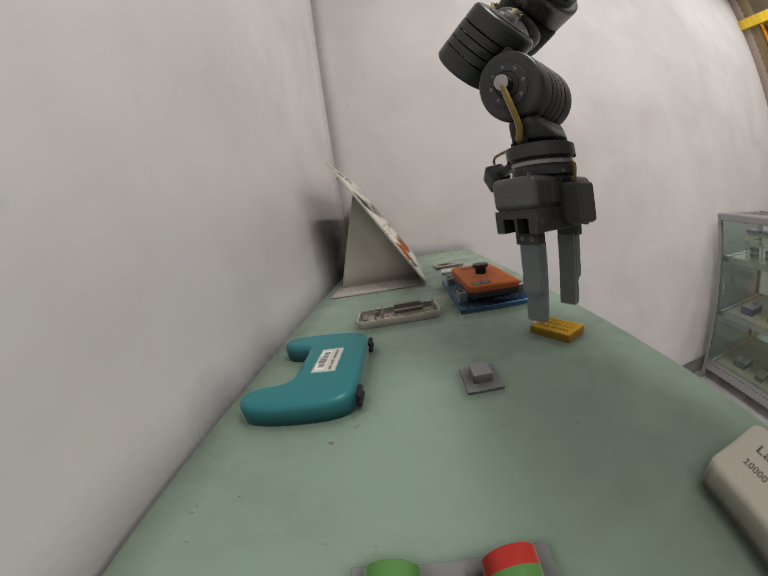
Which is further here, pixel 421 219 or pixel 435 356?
pixel 421 219

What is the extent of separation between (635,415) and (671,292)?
1480 millimetres

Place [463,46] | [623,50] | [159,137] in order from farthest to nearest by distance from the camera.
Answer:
1. [623,50]
2. [463,46]
3. [159,137]

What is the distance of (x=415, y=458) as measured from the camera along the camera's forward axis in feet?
0.542

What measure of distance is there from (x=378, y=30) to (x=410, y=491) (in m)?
1.274

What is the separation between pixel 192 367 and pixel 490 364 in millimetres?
253

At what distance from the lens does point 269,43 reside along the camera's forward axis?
442 mm

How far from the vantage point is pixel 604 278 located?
1027mm

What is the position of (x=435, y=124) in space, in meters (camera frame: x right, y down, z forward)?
(0.174, -0.553, 0.942)

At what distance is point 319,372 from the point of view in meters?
0.260

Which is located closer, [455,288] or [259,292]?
[259,292]

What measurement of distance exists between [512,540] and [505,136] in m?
1.117

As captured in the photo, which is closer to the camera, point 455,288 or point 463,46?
point 463,46

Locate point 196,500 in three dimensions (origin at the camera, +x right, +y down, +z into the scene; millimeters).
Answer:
(-116, 131, 135)

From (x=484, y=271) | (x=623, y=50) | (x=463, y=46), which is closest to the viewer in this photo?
(x=463, y=46)

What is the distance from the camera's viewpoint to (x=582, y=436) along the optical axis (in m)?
0.145

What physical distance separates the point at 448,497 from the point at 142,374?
204 millimetres

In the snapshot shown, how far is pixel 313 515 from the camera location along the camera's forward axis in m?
0.129

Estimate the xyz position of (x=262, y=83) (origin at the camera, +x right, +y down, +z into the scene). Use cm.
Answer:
(-20.4, -34.3, 41.5)

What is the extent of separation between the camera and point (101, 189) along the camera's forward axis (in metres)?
0.136

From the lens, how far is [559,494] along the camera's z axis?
0.112 meters

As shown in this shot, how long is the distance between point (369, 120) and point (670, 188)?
133.5 cm

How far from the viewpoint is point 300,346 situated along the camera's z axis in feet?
1.086
